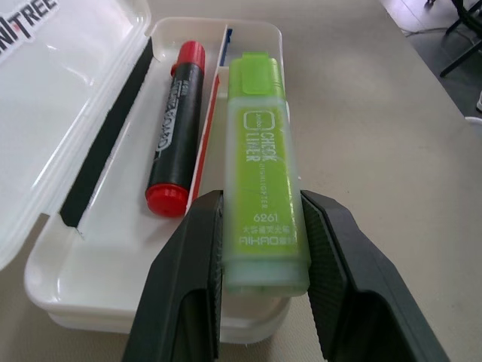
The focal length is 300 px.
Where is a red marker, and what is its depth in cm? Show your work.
Pixel: (175, 140)
Edges: (162, 125), (198, 133)
Size in pixels = √((198 - 162)² + (133 - 125)²) = 37 px
Real size ≈ 1.7 cm
Depth = focal length × real size / size in pixels = 300 × 1.7 / 37 = 13.8 cm
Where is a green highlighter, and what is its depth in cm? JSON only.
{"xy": [262, 170], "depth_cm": 9.4}
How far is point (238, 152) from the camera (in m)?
0.10
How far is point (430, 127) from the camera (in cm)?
17.2
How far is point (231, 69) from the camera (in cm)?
12.9
